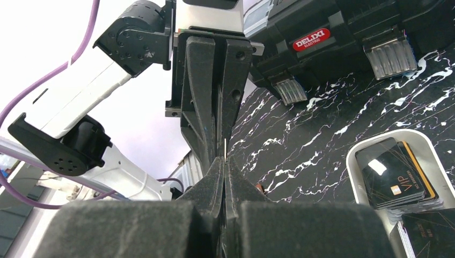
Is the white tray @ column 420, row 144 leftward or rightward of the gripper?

Going by the photo, right.

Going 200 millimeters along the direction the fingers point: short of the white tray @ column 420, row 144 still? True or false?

false

